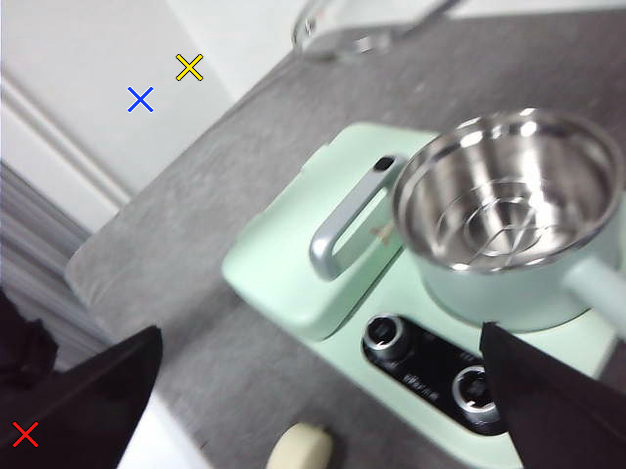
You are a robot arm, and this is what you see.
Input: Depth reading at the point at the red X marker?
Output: 0.073 m.
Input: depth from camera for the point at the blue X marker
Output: 1.442 m.
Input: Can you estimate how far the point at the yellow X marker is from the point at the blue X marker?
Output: 0.200 m.
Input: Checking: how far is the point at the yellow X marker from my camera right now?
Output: 1.508 m.
